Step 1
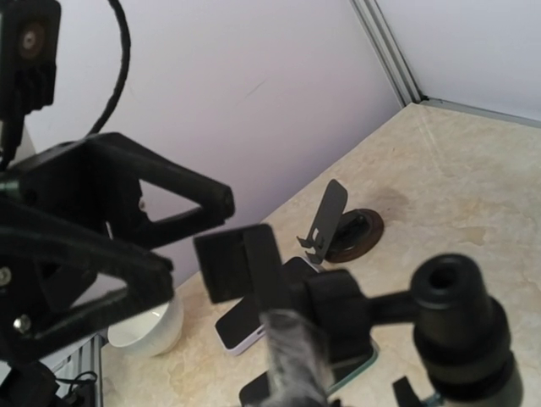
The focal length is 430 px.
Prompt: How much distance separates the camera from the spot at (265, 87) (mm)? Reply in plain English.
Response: It's roughly 708 mm from the lens.

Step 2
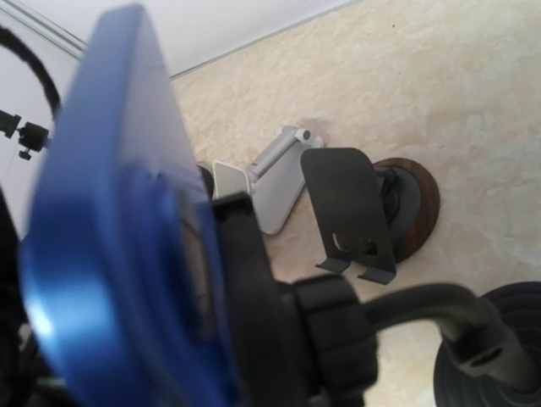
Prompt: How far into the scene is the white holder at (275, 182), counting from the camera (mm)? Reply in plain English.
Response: The depth is 456 mm.

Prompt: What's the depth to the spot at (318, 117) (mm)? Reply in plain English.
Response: The camera is 453 mm from the spot at (318, 117).

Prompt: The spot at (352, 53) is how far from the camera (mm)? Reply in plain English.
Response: Its depth is about 459 mm.

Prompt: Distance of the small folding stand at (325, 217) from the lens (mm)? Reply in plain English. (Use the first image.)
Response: That's 551 mm.

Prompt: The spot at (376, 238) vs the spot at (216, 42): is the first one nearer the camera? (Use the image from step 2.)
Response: Yes.

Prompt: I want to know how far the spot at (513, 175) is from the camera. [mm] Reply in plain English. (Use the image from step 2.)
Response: It's roughly 278 mm from the lens.

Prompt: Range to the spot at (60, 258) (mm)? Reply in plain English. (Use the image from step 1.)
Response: Approximately 133 mm.

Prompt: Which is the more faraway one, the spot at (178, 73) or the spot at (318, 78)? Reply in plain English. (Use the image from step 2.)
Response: The spot at (178, 73) is the farther one.

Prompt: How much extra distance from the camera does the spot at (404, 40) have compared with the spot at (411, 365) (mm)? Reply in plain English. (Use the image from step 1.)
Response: 343 mm, approximately.

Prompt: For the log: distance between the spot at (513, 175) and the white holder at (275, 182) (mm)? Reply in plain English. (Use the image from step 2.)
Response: About 242 mm, straight-line.

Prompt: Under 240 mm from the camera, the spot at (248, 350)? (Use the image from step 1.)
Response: No.

